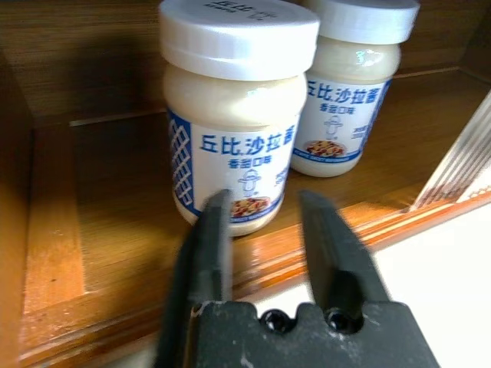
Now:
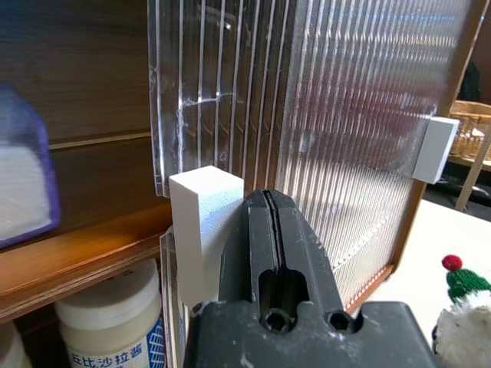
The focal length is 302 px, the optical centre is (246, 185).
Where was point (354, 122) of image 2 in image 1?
out of view
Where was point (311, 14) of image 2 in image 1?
out of view
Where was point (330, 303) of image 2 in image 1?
on the gripper
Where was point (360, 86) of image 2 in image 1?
out of view
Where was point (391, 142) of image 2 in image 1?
out of view
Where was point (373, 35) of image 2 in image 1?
out of view
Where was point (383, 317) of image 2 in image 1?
on the gripper
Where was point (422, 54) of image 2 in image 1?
out of view
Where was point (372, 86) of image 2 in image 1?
out of view
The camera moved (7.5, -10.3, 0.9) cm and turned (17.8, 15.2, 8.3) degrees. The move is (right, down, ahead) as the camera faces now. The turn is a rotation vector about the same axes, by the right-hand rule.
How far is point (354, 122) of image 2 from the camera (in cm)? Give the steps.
Same point in image 1: out of view, so can't triangulate
Estimated depth ~ 17.1 cm
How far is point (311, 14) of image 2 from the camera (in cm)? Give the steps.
Same point in image 1: out of view, so can't triangulate
Estimated depth ~ 11.7 cm
